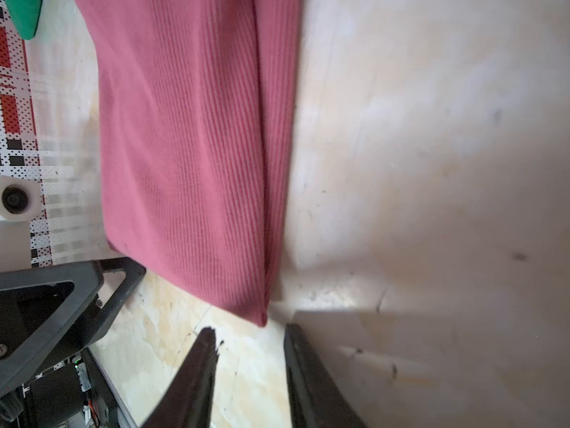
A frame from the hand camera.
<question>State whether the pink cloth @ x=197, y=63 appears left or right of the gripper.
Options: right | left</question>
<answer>left</answer>
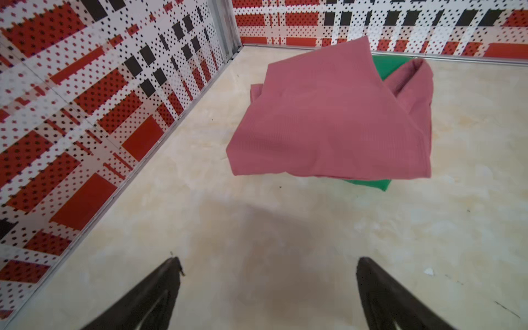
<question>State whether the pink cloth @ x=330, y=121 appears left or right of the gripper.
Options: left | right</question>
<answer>right</answer>
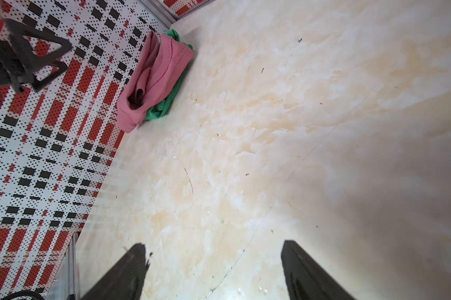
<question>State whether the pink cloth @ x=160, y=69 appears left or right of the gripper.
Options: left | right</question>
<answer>left</answer>
